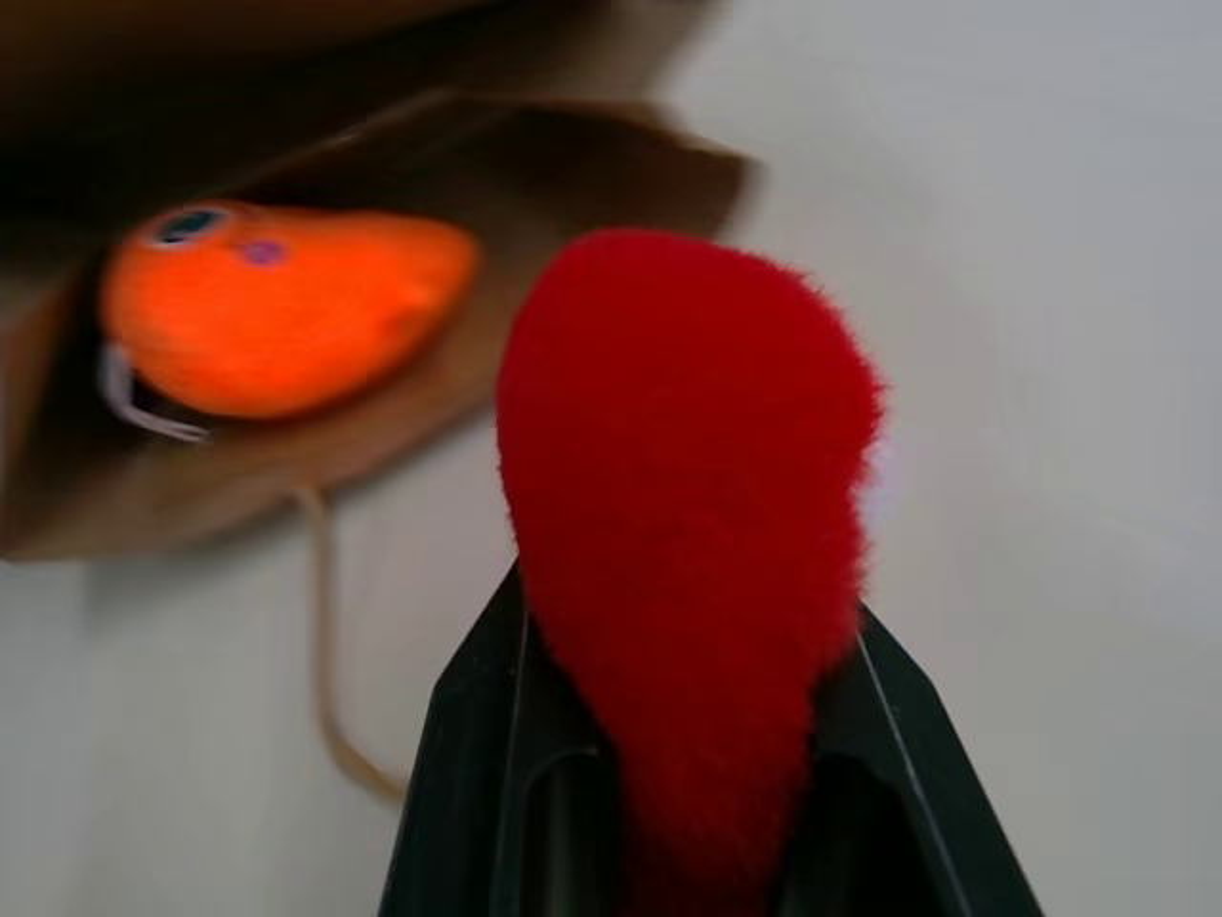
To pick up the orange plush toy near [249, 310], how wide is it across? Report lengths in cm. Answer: The orange plush toy near [249, 310]: about 5.5 centimetres.
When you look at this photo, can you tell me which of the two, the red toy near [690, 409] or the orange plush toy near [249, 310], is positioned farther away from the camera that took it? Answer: The orange plush toy is the more distant one.
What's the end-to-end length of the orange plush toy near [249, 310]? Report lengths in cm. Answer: 8.3 centimetres end to end.
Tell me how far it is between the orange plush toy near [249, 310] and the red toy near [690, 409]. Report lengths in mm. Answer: It's about 155 millimetres.
